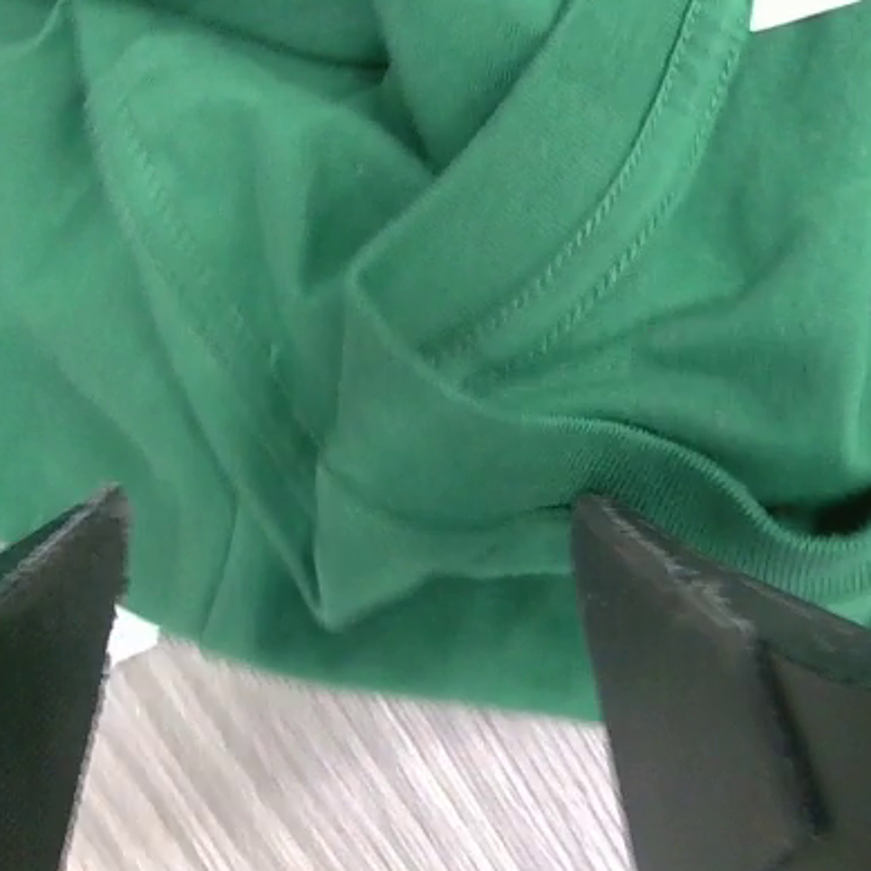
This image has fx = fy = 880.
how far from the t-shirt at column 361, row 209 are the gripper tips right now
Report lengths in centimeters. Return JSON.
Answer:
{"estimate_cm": 5.0}
